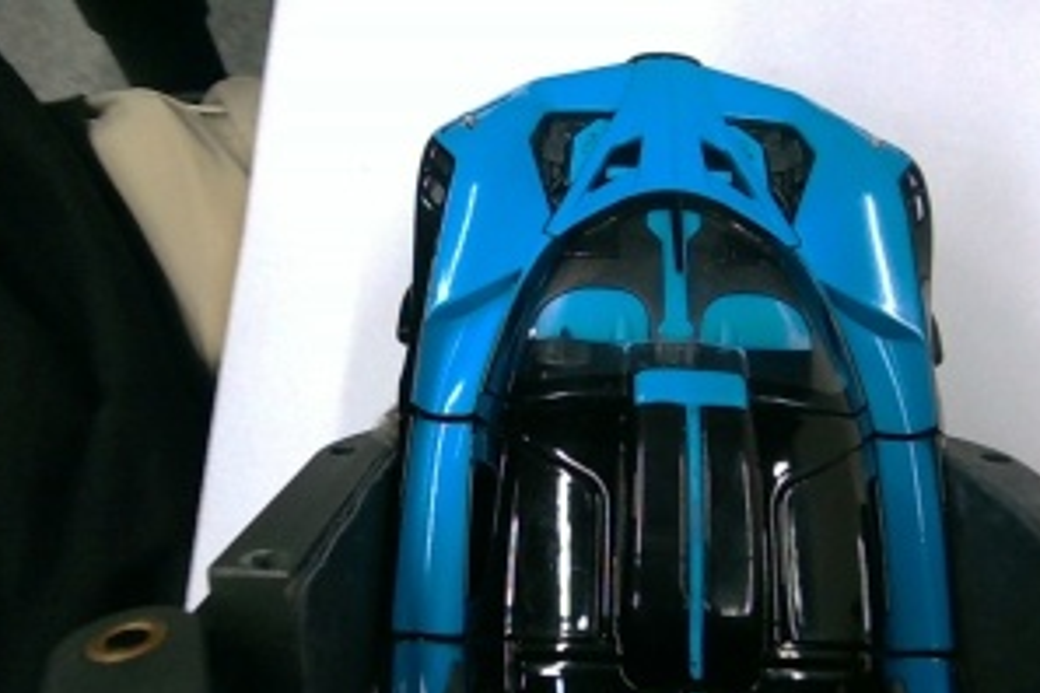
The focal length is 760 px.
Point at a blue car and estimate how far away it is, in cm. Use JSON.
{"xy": [670, 673], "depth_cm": 6.5}
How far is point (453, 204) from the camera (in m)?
0.085
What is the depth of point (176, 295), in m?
0.232
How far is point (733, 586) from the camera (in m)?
0.067
